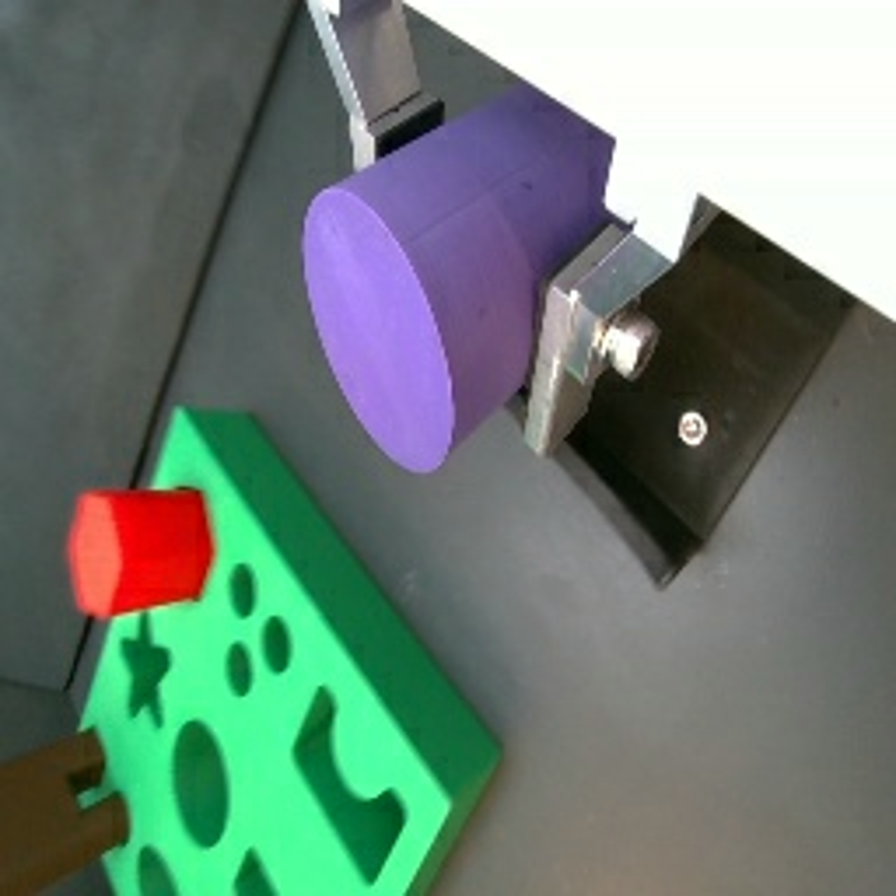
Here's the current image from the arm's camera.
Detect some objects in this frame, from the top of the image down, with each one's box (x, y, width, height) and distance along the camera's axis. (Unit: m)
green shape sorting board: [84, 410, 416, 486], 0.273 m
red hexagonal block: [66, 490, 148, 130], 0.266 m

